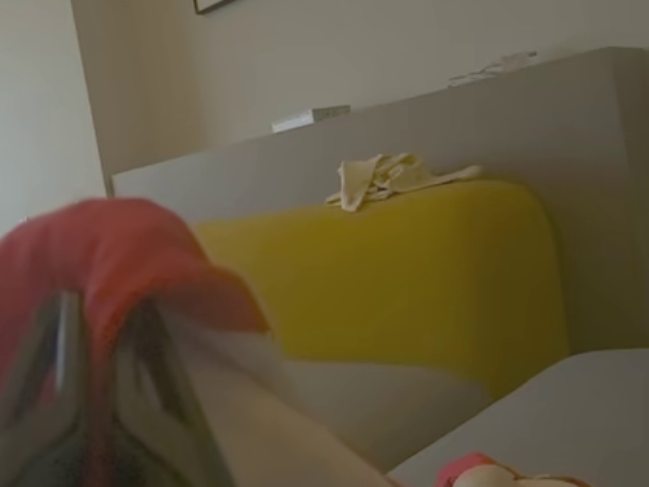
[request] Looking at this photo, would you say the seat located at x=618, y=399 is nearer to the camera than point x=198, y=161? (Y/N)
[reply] Y
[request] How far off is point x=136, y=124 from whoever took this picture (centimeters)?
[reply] Roughly 237.4 centimeters
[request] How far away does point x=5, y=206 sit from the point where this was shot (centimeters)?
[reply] Roughly 260.0 centimeters
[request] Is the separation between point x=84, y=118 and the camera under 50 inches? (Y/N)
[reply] N
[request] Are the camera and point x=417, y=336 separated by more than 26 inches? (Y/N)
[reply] Y
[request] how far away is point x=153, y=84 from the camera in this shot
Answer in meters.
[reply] Roughly 2.409 meters
